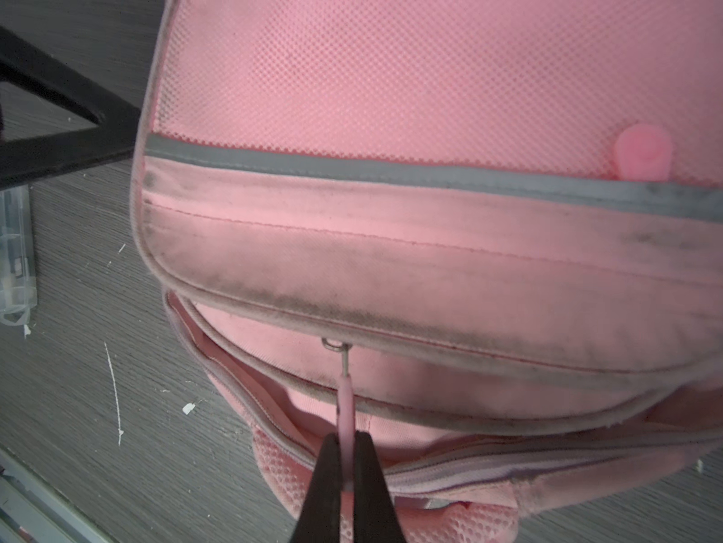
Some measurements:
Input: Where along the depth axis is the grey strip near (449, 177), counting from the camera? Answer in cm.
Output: 10 centimetres
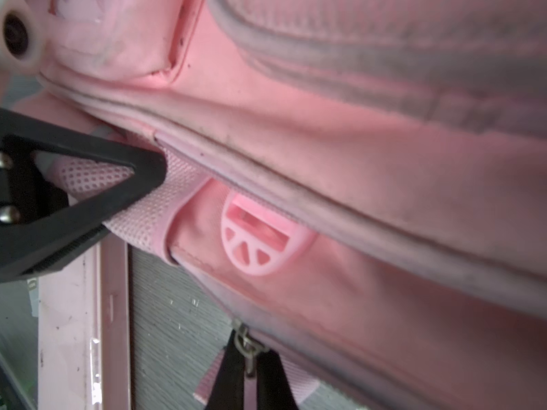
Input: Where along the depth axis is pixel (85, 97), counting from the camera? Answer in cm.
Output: 11 centimetres
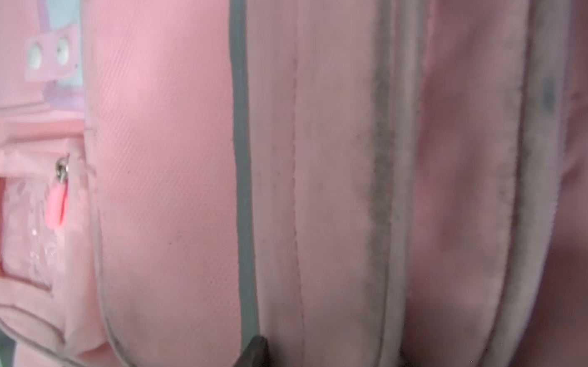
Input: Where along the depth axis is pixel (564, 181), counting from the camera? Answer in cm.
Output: 6 centimetres
